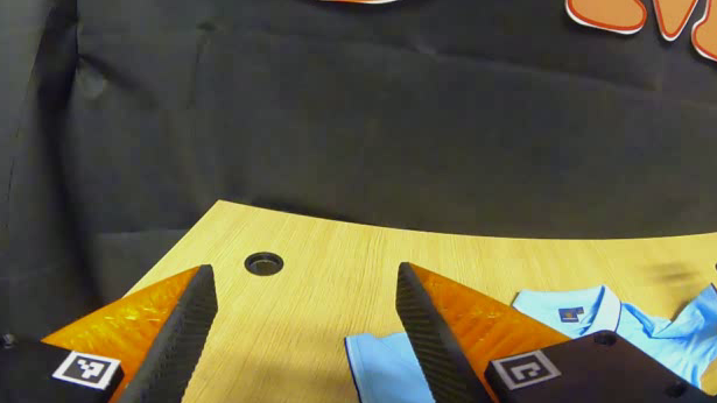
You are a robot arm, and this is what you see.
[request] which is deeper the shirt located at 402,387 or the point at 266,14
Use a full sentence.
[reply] Of the shirt located at 402,387 and the point at 266,14, the camera is farther from the point at 266,14.
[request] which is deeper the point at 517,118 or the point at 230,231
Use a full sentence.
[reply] Of the point at 517,118 and the point at 230,231, the camera is farther from the point at 230,231.
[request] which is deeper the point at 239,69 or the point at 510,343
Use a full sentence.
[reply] Of the point at 239,69 and the point at 510,343, the camera is farther from the point at 239,69.
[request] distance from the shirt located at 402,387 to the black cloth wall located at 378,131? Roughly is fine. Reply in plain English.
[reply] Straight-line distance, the shirt located at 402,387 to the black cloth wall located at 378,131: 38 centimetres.
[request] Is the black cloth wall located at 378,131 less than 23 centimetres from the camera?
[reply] No.
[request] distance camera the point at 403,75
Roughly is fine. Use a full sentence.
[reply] From the viewpoint of this photo, the point at 403,75 is 46 centimetres away.
